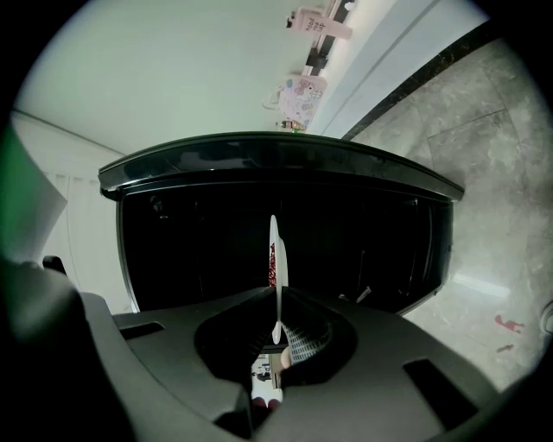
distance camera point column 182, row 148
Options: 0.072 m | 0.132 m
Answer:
0.132 m
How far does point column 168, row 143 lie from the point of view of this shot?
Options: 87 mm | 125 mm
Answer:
125 mm
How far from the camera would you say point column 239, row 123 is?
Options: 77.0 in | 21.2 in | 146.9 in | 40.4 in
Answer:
40.4 in
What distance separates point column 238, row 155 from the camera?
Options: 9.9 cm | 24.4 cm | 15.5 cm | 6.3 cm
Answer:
15.5 cm
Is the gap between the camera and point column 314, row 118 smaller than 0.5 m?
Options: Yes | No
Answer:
No
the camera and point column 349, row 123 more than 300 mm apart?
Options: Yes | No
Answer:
Yes
